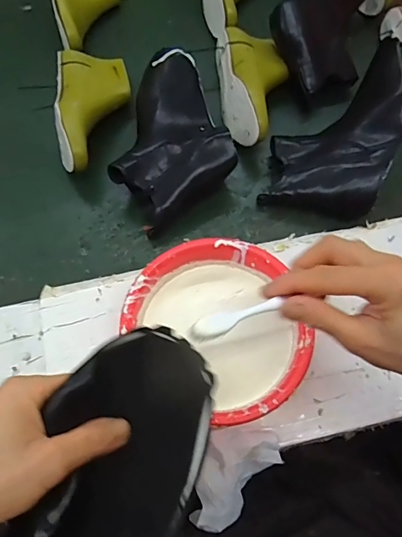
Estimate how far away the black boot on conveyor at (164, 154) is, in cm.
59.1
